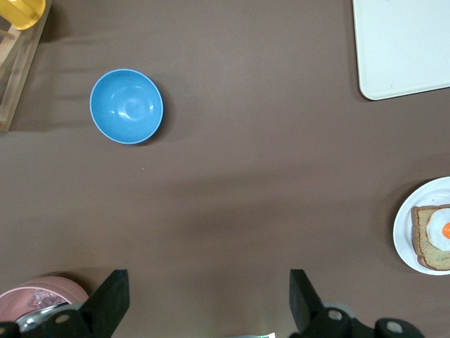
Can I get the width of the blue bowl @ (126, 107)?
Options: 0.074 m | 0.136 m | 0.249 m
0.136 m
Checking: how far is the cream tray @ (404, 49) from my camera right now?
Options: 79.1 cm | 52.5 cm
52.5 cm
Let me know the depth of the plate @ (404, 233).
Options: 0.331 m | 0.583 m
0.583 m
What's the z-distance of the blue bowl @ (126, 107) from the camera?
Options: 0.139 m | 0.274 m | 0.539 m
0.539 m
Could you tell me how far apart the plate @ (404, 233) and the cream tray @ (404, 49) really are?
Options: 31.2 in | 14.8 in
14.8 in
